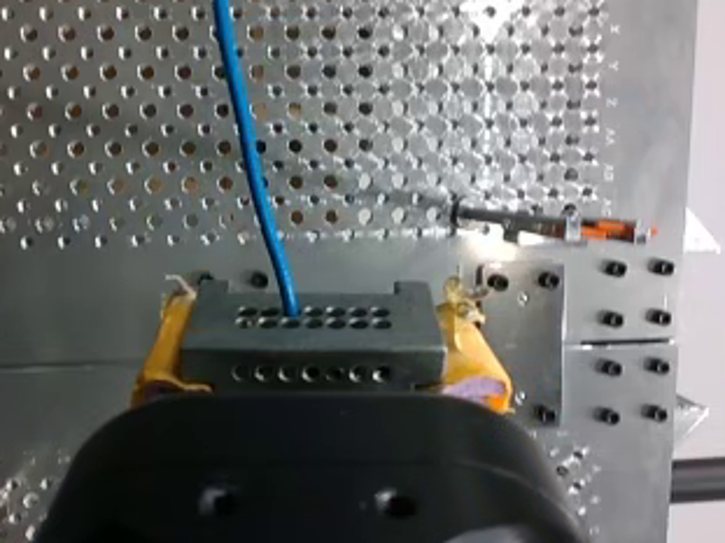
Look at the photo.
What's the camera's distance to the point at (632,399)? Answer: 44.3 cm
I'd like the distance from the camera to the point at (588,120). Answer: 41.6 cm
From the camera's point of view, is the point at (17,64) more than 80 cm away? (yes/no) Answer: no
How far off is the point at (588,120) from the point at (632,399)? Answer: 17.2 cm
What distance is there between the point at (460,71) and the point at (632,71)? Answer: 10.1 cm
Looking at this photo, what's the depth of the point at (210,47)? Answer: 37.8 cm
